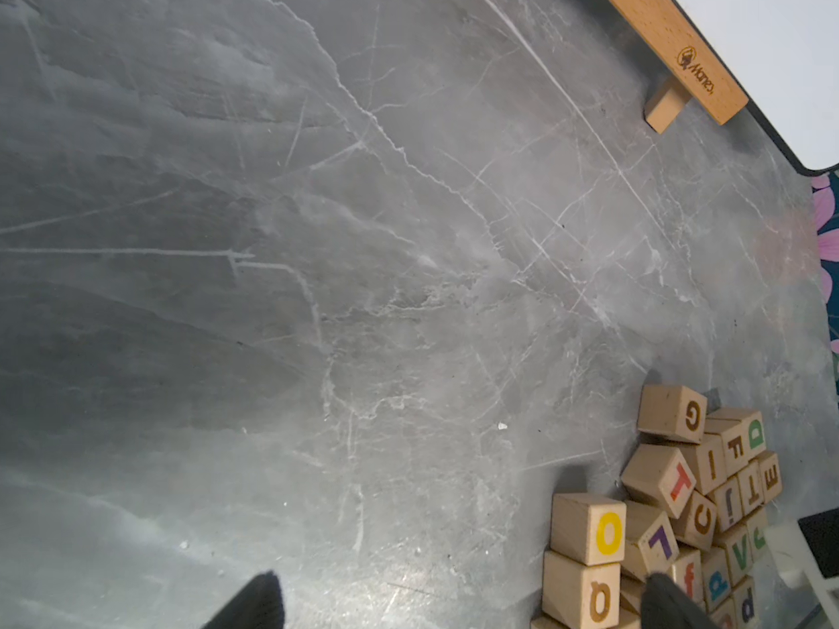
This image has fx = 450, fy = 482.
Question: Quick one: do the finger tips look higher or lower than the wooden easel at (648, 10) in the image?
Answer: lower

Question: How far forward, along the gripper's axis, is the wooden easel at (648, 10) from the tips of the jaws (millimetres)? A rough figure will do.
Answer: 250 millimeters

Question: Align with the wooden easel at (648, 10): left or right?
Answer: right

